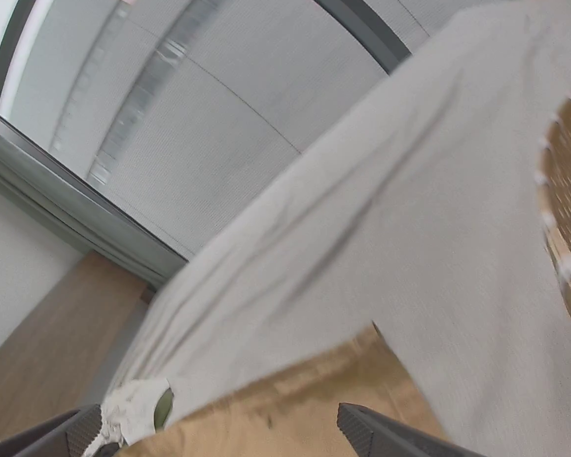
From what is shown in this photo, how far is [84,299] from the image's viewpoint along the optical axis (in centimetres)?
92.5

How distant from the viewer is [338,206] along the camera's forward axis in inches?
18.40

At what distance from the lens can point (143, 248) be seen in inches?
46.77

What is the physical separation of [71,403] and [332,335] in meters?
1.030

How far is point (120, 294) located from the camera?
110.2 cm

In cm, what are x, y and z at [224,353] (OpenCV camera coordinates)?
(-9.5, 20.6, 38.2)

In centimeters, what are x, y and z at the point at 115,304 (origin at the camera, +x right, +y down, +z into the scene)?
(-83.7, 35.9, 103.9)

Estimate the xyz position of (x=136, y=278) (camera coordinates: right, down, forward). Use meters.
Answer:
(-0.829, 0.263, 1.244)

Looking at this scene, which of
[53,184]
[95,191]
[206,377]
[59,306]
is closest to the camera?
[206,377]

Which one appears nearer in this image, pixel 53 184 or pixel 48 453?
pixel 48 453

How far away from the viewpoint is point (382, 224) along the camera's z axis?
13.46 inches

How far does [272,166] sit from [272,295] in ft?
2.727

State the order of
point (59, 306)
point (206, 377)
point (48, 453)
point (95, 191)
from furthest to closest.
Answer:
1. point (95, 191)
2. point (59, 306)
3. point (206, 377)
4. point (48, 453)

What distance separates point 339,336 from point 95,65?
4.692 ft

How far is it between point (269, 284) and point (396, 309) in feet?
0.825

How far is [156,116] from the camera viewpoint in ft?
3.413

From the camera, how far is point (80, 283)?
0.963 meters

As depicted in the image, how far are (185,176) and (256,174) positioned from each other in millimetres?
341

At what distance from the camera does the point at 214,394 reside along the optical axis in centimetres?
31.7

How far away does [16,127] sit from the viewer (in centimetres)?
95.0

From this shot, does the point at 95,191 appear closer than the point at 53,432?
No

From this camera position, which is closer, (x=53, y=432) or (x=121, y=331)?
(x=53, y=432)

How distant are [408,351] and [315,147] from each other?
2.618 ft
